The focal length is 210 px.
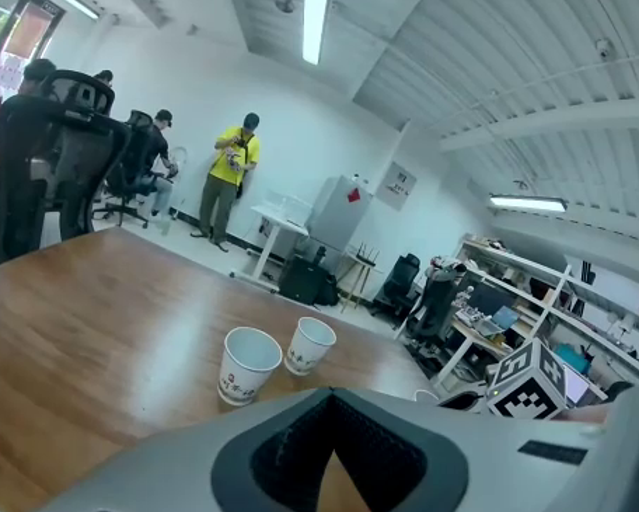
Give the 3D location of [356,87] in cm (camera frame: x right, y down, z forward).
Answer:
(47.1, -232.8, 251.3)

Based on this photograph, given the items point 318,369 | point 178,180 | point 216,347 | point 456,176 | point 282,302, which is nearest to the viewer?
point 216,347

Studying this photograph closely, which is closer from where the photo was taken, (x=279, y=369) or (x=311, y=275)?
(x=279, y=369)

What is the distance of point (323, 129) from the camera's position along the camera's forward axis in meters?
2.86

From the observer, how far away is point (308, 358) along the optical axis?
1.108 ft

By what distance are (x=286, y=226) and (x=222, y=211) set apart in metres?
1.12

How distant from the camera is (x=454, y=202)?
3.33 meters

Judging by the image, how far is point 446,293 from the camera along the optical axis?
1902 mm

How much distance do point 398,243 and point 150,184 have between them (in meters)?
3.41

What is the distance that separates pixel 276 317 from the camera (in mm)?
505

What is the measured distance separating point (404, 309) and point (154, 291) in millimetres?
3708

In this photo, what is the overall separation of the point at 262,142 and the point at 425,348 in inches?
136.55

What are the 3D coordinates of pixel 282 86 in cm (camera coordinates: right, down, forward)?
(-55.5, -244.5, 264.3)

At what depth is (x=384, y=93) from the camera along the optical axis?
257.7 centimetres

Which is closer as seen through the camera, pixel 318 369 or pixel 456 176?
pixel 318 369

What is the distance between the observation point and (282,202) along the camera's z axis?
7.174ft

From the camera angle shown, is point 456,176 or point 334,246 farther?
point 456,176

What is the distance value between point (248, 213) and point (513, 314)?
354.5cm

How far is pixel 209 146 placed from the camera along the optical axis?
8.866 feet

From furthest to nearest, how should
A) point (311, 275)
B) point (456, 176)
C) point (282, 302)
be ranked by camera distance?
point (456, 176) > point (311, 275) > point (282, 302)

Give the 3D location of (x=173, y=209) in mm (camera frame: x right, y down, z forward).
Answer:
(-2149, -713, 2804)

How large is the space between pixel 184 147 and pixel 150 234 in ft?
4.68

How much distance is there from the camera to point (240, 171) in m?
2.54
